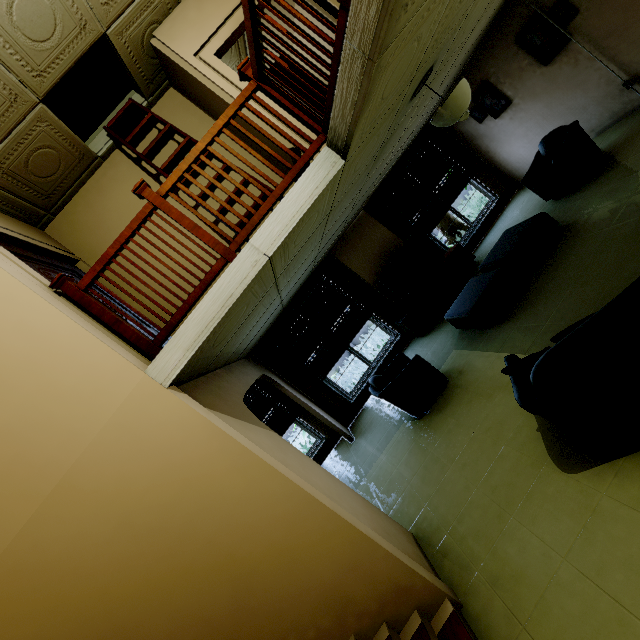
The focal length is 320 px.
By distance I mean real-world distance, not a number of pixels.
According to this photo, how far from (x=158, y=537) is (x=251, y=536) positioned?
657 millimetres

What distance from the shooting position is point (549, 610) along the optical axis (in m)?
1.98

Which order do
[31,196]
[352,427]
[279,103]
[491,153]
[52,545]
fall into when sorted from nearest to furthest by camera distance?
[52,545] → [279,103] → [31,196] → [352,427] → [491,153]

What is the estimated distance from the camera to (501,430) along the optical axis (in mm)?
3289

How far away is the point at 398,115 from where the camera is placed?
3359mm

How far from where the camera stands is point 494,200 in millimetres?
8008

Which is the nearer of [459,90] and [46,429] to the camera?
[46,429]

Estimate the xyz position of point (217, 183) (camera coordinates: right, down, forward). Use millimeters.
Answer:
(-881, -1174, 2752)

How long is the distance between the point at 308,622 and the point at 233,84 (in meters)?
5.41

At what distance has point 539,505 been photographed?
2457 millimetres

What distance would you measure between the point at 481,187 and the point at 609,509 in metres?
7.77

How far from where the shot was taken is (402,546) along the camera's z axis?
2.85m

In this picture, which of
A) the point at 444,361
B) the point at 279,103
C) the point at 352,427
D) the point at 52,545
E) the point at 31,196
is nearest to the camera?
the point at 52,545

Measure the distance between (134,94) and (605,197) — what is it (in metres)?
6.63

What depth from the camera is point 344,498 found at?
296cm

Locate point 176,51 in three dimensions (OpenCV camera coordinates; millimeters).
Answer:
(-1718, -3215, 3832)

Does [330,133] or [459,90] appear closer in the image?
[330,133]

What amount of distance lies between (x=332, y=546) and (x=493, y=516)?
56.2 inches

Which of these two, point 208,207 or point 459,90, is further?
point 459,90

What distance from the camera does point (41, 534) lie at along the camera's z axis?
223cm

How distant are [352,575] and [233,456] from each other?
126 centimetres

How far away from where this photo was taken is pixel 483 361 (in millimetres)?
4387

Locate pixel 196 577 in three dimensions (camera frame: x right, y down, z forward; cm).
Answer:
(-89, 185, 230)
